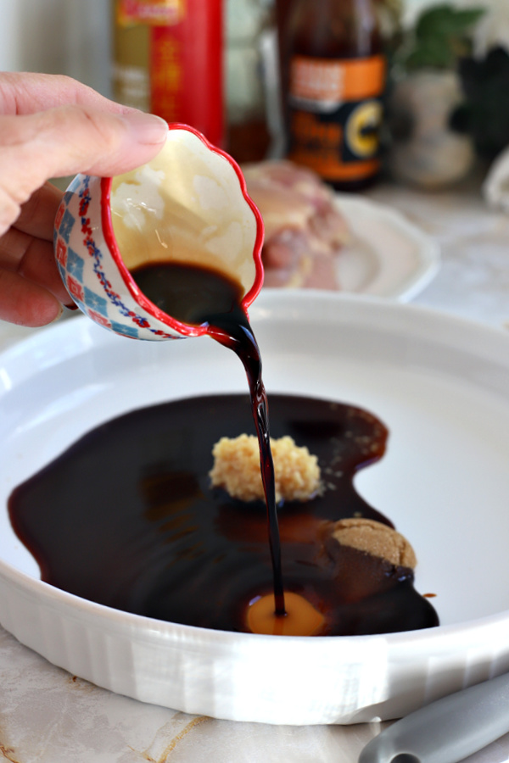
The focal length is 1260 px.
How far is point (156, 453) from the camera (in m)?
0.490
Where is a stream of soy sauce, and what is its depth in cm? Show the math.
Location: (232, 333)
Endpoints: (187, 264), (283, 615)
Apparent size = sqrt((283 - 187)^2 + (615 - 264)^2) = 364 px
Real size ≈ 12.3 cm
Depth = focal length * real size / apparent size = 1260 * 12.3 / 364 = 42.6 cm
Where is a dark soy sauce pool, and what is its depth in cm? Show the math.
Location: (192, 526)
Endpoints: (57, 459), (430, 604)
Apparent size = sqrt((430 - 57)^2 + (604 - 459)^2) = 400 px
Real size ≈ 14.0 cm
Depth = focal length * real size / apparent size = 1260 * 14.0 / 400 = 44.1 cm
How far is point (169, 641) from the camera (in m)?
0.366
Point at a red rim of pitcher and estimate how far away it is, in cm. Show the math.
Location: (130, 278)
Endpoints: (157, 319), (215, 146)
Apparent size = sqrt((215 - 157)^2 + (319 - 146)^2) = 182 px
Real size ≈ 5.6 cm
Depth = focal length * real size / apparent size = 1260 * 5.6 / 182 = 38.8 cm
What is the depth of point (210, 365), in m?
0.556
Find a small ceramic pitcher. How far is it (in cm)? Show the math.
Location: (156, 231)
Endpoints: (66, 286), (244, 182)
Apparent size = sqrt((244 - 66)^2 + (286 - 182)^2) = 206 px
Real size ≈ 7.0 cm
Depth = focal length * real size / apparent size = 1260 * 7.0 / 206 = 42.8 cm
